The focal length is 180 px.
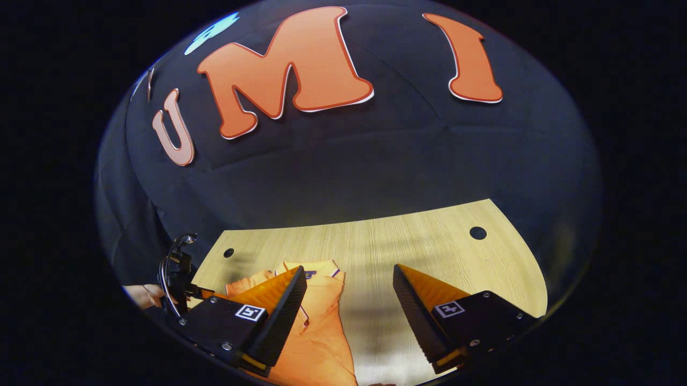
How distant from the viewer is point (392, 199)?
0.457 metres

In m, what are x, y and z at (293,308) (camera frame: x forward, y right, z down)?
(0.094, -0.036, 0.090)

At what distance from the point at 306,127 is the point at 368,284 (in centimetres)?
40.2

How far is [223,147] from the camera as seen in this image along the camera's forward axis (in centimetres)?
35.5

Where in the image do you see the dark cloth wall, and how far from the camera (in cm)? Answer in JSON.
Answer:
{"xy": [349, 161], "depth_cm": 37.6}

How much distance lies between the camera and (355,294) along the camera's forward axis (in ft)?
1.045

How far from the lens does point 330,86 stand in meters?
0.249

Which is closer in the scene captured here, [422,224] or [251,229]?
[422,224]

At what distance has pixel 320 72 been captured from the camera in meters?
0.226

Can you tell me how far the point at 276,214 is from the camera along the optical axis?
0.536 metres

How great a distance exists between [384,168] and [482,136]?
0.874ft

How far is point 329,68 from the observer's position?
0.721 feet

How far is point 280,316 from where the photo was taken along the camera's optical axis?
0.072 metres

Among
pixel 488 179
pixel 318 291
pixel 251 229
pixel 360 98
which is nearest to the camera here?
pixel 360 98

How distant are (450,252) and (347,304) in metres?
0.275

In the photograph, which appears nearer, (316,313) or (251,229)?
(316,313)

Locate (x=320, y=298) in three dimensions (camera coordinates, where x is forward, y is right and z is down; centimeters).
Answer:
(30.7, -5.1, 24.5)

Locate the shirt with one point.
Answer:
(321, 338)

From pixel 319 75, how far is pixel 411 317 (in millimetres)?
381
